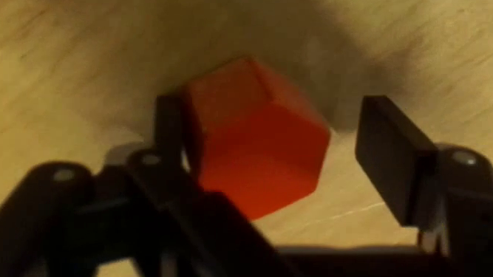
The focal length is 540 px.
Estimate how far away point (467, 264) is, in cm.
8.2
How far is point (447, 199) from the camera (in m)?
0.101
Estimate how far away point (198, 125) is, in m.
0.138
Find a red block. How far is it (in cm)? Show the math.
Location: (265, 154)
Opposite edges: (222, 67), (287, 204)
Apparent size = sqrt((287 - 222)^2 + (204 - 67)^2) = 152 px
Physical size ≈ 4.2 cm
Distance from the camera = focal length * physical size / apparent size = 540 * 4.2 / 152 = 14.9 cm
